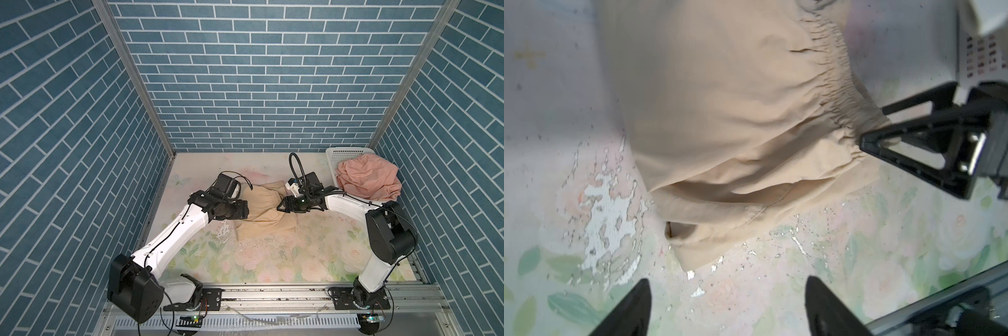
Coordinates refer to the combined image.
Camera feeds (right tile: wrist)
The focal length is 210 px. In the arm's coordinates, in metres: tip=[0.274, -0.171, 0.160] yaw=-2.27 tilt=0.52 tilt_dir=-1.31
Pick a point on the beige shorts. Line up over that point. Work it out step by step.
Beige shorts: pixel (728, 90)
Where the gripper would land: (689, 218)
Gap right in the image ≈ 0.031 m
Gap up in the image ≈ 0.107 m
Image right, in the arm's axes = (cos(yaw), sin(yaw)) = (cos(-2.27), sin(-2.27)) = (-0.644, -0.765)
Image up, in the arm's axes = (-sin(yaw), cos(yaw)) = (0.765, -0.644)
Move = gap right × image right + gap up × image up = 0.031 × (-0.644, -0.765) + 0.107 × (0.765, -0.644) = (0.062, -0.093) m
New position = tip + move = (0.274, -0.171) + (0.062, -0.093) = (0.336, -0.264) m
Length of the move = √(0.062² + (-0.093)²) = 0.112 m
Already lined up (within 0.02 m)? 0.112 ≥ 0.02, so no
